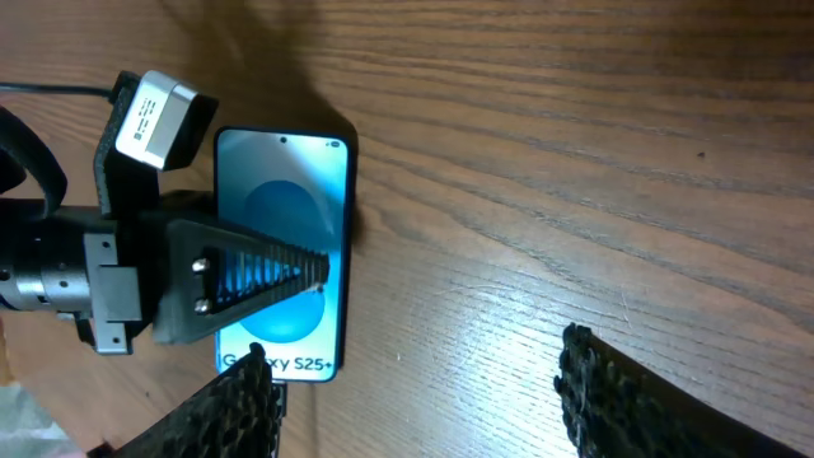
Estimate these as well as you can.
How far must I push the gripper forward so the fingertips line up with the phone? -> 0.151 m
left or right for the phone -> Left
